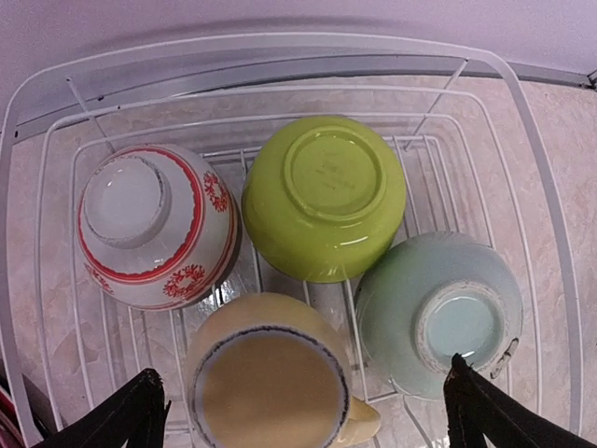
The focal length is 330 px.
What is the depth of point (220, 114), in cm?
25.8
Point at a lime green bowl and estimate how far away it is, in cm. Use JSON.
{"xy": [324, 196], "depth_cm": 17.9}
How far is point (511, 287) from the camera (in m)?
0.16
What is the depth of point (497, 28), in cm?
28.1
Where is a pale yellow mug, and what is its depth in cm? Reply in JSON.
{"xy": [268, 372], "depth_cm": 10.0}
